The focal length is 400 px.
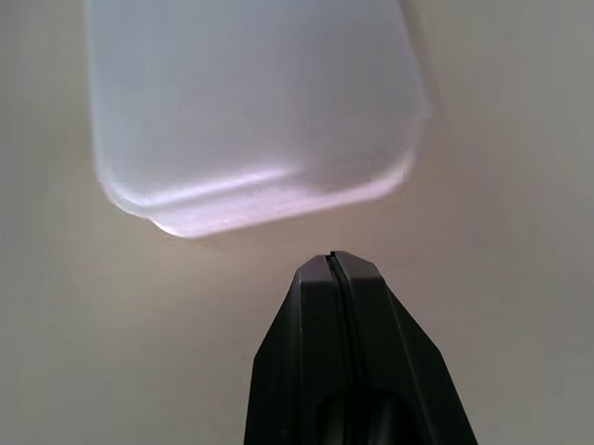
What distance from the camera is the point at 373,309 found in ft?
0.216

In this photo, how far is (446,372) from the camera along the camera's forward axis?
0.199 feet

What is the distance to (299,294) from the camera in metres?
0.071

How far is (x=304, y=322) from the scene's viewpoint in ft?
0.214

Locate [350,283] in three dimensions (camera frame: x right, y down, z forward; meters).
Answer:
(0.010, 0.011, 0.070)

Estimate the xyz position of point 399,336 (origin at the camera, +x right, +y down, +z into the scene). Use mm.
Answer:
(16, 18, 63)

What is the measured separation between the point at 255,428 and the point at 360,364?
0.057ft

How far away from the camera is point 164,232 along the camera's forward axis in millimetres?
115

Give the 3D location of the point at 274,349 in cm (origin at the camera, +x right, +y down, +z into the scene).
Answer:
(-0.4, 2.1, 6.5)

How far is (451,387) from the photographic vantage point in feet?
0.193

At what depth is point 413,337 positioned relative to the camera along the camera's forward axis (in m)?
0.064

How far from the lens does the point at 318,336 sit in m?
0.063

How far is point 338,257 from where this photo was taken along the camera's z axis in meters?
0.085
